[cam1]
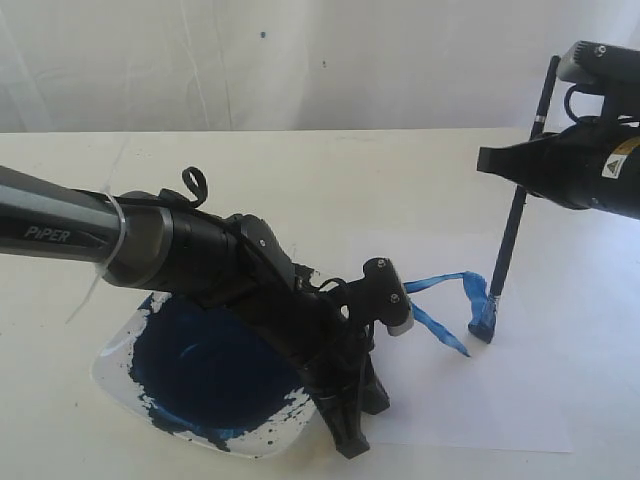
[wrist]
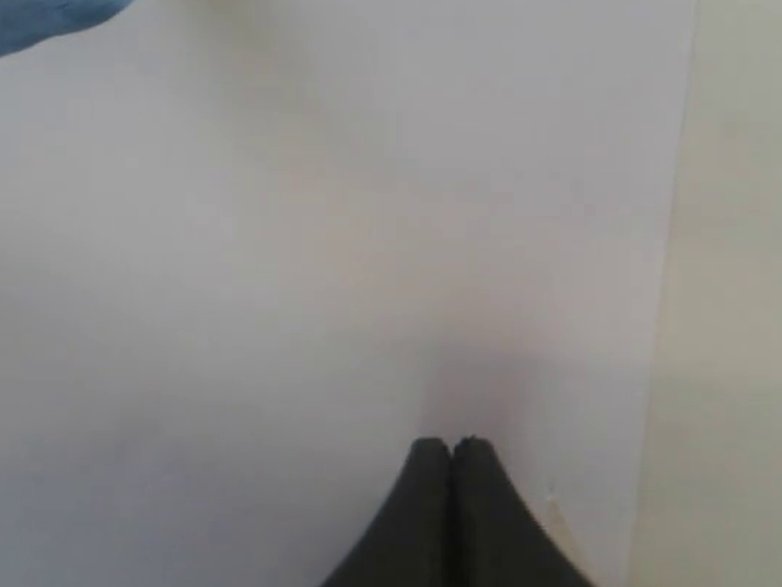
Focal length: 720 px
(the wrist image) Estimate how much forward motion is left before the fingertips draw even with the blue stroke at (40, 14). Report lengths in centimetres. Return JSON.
{"answer_cm": 6.5}

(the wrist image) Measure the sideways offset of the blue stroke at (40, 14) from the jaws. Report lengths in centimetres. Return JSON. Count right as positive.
{"right_cm": -8.6}

